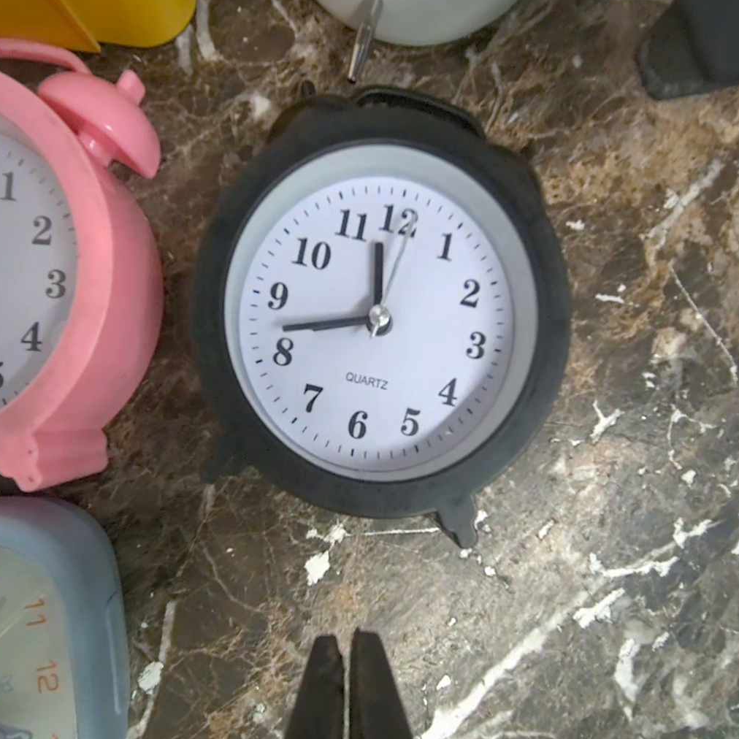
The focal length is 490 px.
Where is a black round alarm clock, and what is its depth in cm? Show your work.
Pixel: (384, 297)
Edges: (201, 247), (565, 360)
Span in the image = sqrt((565 - 201)^2 + (360 - 247)^2) = 381 px
Physical span ≈ 10.1 cm
Distance = focal length * physical span / span in the image = 490 * 10.1 / 381 = 13.0 cm
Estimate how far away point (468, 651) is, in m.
0.17
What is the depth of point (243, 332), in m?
0.14
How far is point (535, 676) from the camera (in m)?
0.17
